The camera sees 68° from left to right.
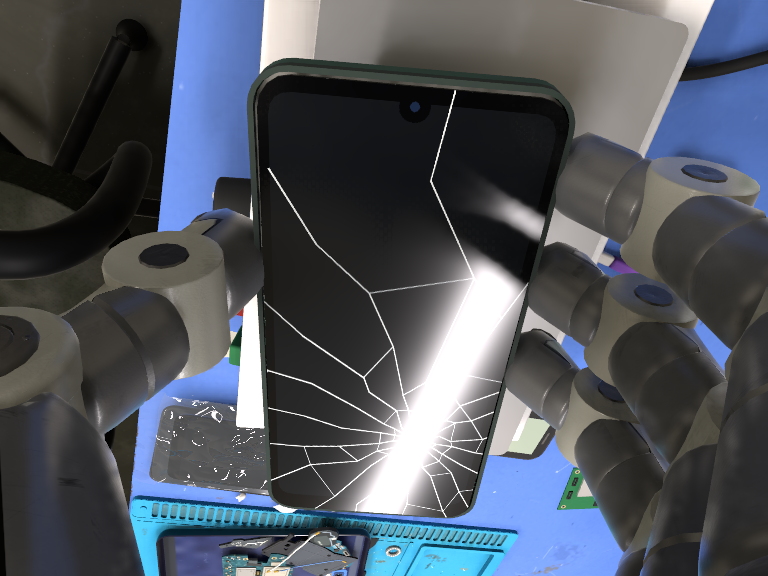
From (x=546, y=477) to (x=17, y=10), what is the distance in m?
1.00

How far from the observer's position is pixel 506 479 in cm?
43.1

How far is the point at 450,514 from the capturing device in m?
0.21

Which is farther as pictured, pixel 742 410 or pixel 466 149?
pixel 466 149

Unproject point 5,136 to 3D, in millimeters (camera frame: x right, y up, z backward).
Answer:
(-652, 261, -985)

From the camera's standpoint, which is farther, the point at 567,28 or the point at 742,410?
the point at 567,28

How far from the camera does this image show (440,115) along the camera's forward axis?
0.415 feet

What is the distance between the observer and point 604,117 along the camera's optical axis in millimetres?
184

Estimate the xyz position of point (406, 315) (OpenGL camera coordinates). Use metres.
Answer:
(0.006, -0.008, -0.157)

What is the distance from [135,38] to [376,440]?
3.003 feet

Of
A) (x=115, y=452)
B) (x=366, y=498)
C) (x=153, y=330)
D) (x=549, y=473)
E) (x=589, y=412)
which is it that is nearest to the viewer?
(x=153, y=330)

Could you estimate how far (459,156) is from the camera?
0.13 m

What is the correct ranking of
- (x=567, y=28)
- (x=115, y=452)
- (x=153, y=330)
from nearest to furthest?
(x=153, y=330)
(x=567, y=28)
(x=115, y=452)

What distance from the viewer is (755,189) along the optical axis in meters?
0.11

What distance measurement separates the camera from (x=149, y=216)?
3.240 feet

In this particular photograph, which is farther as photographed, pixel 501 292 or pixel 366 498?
pixel 366 498

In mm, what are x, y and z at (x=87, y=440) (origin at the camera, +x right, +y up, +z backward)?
(-46, -24, -88)

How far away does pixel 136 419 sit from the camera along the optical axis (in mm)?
1374

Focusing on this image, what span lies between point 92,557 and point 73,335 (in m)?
0.04

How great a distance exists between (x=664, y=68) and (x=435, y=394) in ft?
0.40

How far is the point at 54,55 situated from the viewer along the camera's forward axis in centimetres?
92.4

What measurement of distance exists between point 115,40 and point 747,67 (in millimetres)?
853

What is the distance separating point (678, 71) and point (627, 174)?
101 millimetres
